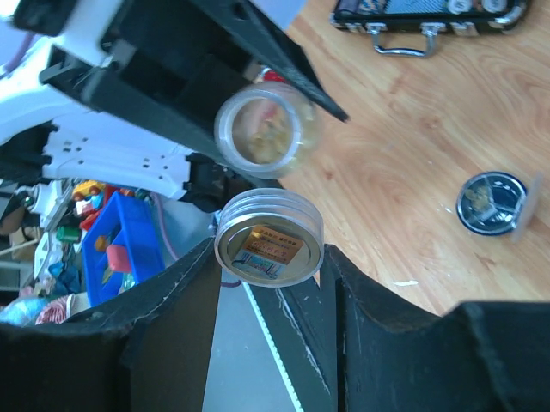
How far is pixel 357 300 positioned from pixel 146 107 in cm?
17.3

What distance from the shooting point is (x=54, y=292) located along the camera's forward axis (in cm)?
319.6

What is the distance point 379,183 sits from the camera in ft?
1.721

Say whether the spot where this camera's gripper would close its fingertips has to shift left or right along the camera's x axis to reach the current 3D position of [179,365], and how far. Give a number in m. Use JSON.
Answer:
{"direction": "left", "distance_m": 0.022}

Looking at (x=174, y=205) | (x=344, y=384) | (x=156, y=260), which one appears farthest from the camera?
(x=174, y=205)

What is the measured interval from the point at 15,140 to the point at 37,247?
13.557ft

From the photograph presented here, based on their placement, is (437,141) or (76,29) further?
(437,141)

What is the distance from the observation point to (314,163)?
24.33 inches

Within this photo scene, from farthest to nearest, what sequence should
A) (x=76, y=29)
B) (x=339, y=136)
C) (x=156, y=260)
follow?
(x=156, y=260) → (x=339, y=136) → (x=76, y=29)

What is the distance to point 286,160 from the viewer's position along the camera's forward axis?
16.5 centimetres

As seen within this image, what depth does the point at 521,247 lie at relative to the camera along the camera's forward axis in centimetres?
38.7

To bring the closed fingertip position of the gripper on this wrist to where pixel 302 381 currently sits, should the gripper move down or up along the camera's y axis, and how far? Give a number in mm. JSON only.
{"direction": "down", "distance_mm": 237}

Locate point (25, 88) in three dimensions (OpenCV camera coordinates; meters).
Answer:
(-0.231, -0.109, 0.344)

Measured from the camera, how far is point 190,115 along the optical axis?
8.86 inches

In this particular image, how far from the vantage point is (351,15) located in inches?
22.72

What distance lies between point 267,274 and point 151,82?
0.152 metres

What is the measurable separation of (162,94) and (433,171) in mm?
368

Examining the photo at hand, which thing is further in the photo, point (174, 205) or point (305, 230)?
point (174, 205)

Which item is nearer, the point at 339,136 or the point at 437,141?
the point at 437,141

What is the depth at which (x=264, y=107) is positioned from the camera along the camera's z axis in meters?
0.158

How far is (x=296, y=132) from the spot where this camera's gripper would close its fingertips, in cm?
5.2

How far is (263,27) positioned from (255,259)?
5.17 inches

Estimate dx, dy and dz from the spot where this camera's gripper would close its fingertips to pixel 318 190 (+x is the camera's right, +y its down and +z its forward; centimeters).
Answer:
(7.3, -4.3, 44.9)

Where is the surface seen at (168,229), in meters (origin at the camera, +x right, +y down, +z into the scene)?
(-0.252, 0.056, 0.886)

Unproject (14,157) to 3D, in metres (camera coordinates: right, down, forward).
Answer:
(-0.328, -0.061, 0.468)

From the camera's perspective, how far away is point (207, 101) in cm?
24.7

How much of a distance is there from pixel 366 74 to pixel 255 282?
529 mm
